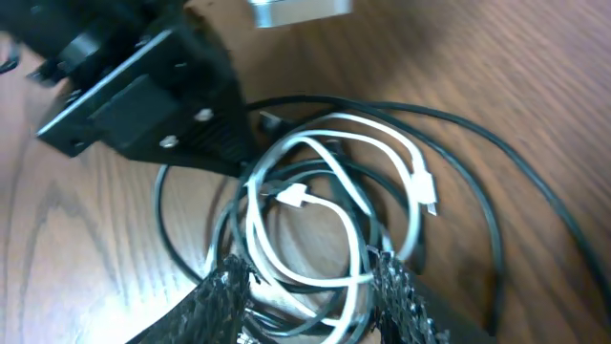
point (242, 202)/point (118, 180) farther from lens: point (118, 180)
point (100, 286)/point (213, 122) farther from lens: point (100, 286)
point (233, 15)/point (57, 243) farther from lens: point (233, 15)
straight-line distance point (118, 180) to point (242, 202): 10 cm
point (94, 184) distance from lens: 23 cm
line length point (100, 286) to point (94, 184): 7 cm
